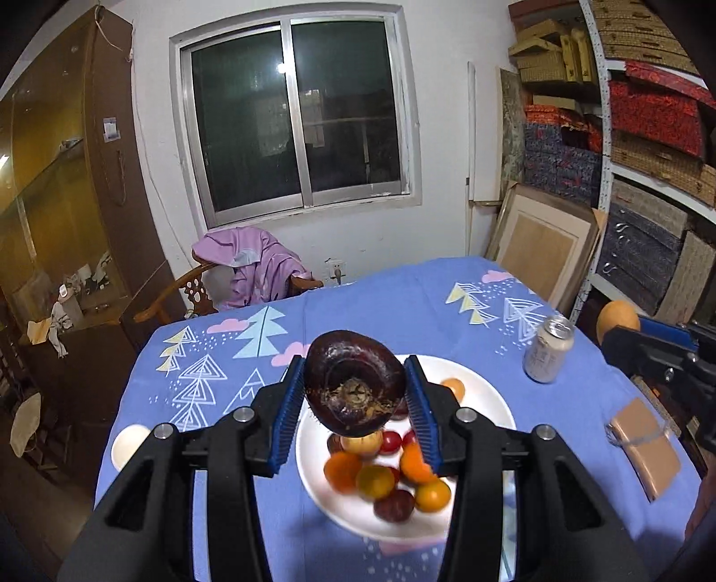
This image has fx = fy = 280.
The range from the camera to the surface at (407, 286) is 59 cm.
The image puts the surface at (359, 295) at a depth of 58 cm.
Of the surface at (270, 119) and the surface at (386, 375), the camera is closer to the surface at (386, 375).
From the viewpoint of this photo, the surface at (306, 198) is 136 cm away.
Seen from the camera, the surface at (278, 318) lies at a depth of 54 cm.
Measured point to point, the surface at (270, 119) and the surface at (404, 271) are 111 cm apart.
